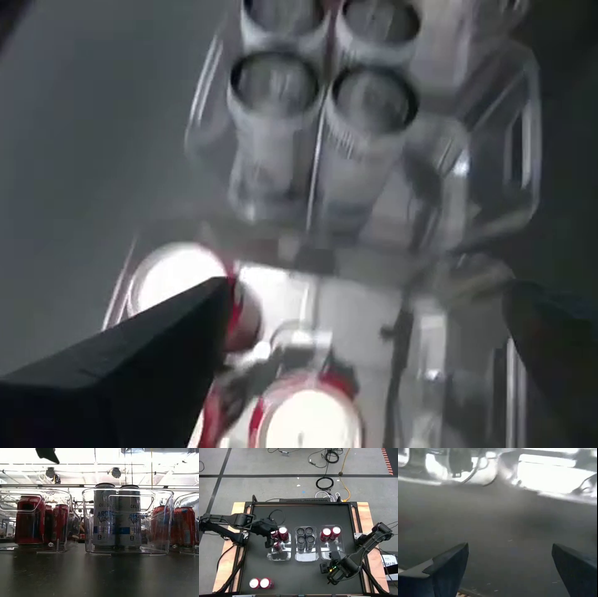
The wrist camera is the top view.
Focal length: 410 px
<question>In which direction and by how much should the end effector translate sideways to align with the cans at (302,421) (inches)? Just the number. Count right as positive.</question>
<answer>-1.1</answer>
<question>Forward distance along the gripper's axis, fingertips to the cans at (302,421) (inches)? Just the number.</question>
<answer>2.7</answer>
